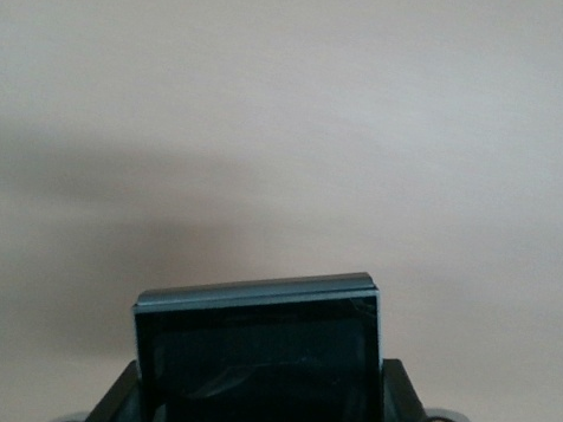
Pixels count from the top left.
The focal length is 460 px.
What is the distance between the camera and the small squarish black folded phone located at (257, 385)?
Answer: Approximately 13.8 cm
What is the distance between the camera and the surface at (360, 183)?
Answer: Approximately 30.2 cm
What is the distance between the camera and the surface at (122, 309)?
Answer: Approximately 30.0 cm
What is the distance between the camera and the surface at (86, 18)?
Answer: Approximately 26.9 cm
